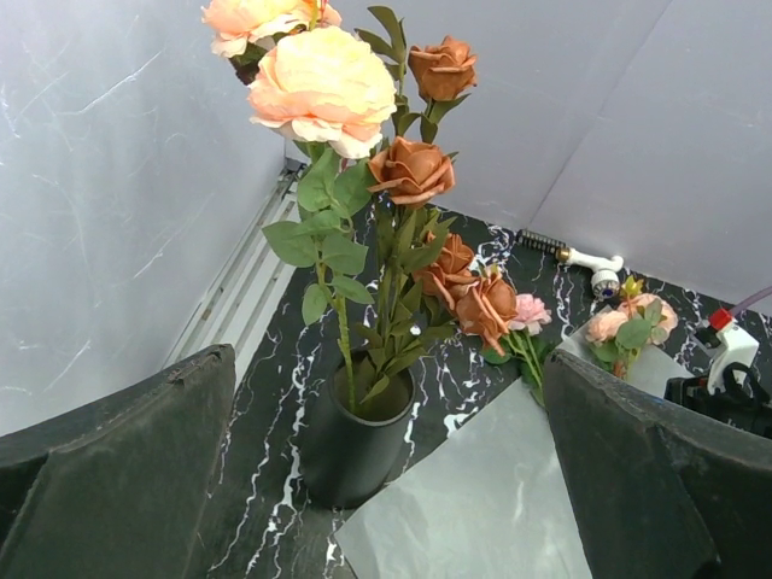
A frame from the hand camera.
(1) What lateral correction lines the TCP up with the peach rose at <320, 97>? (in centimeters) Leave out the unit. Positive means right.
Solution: -3.6
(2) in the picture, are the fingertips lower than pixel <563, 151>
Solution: Yes.
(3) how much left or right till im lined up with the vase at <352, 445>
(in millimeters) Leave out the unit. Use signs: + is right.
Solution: -32
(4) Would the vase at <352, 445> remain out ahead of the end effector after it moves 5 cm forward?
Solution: Yes.
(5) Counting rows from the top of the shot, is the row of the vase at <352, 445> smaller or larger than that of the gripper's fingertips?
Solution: Larger.
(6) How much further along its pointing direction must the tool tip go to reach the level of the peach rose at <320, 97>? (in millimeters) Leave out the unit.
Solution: 166
